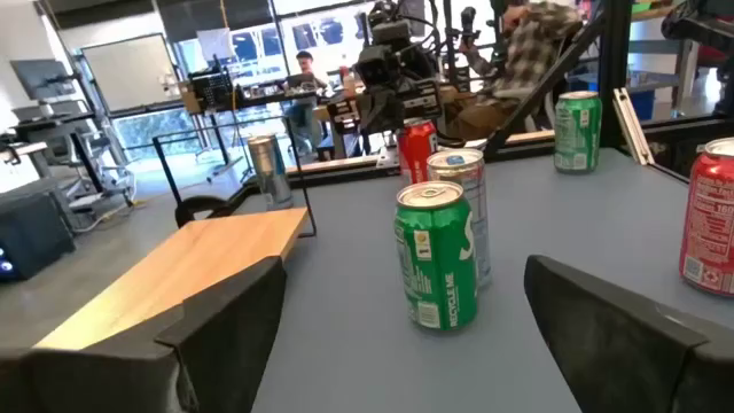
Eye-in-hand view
[INFO] more distant of the spot at <359, 386> / the spot at <414, 123>: the spot at <414, 123>
[INFO] farther from viewpoint the spot at <510, 384> vs the spot at <33, 171>: the spot at <33, 171>
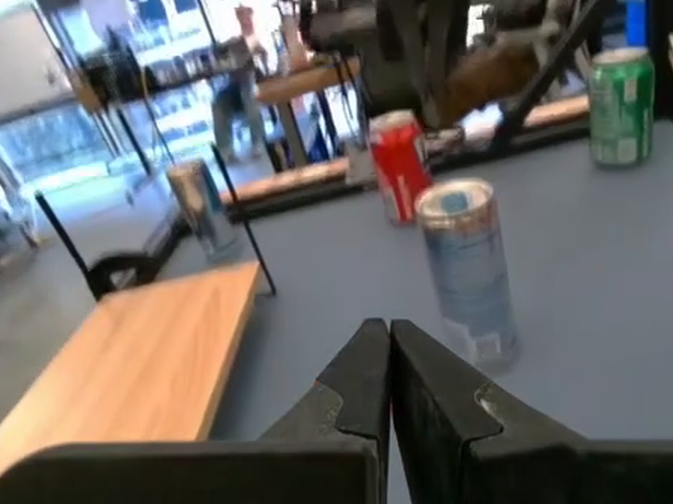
[INFO] more distant of the spot at <636, 378> / the spot at <76, 215>: the spot at <76, 215>
[INFO] farther from viewpoint the spot at <484, 340> vs the spot at <36, 236>: the spot at <36, 236>
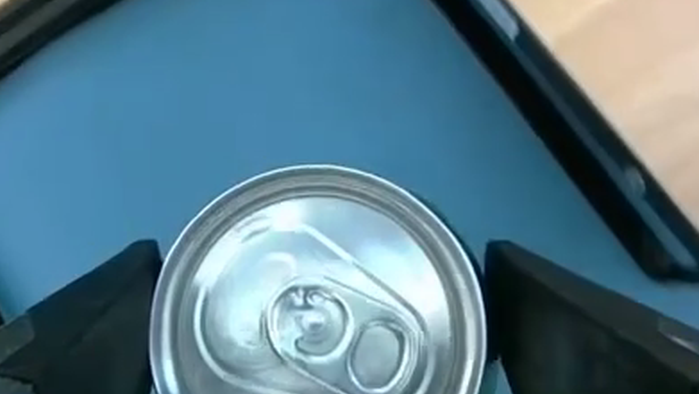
[INFO] more distant of the spot at <134, 95> / the spot at <124, 325>: the spot at <134, 95>
[INFO] farther from viewpoint the spot at <480, 224> vs the spot at <549, 321>: the spot at <480, 224>
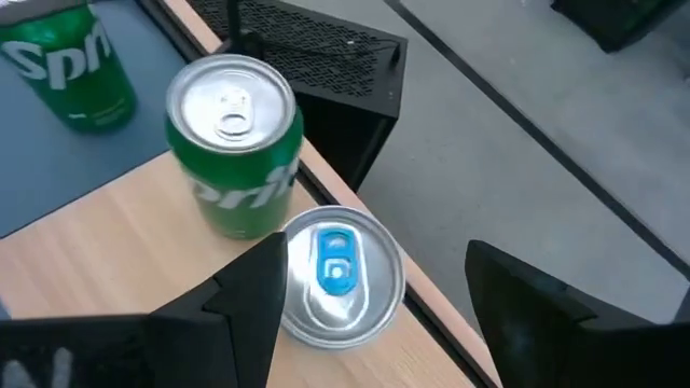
[INFO] more distant of the spot at <620, 66> / the spot at <9, 139>: the spot at <620, 66>
[INFO] farther from viewpoint the spot at <33, 290> vs the spot at <623, 65>: the spot at <623, 65>
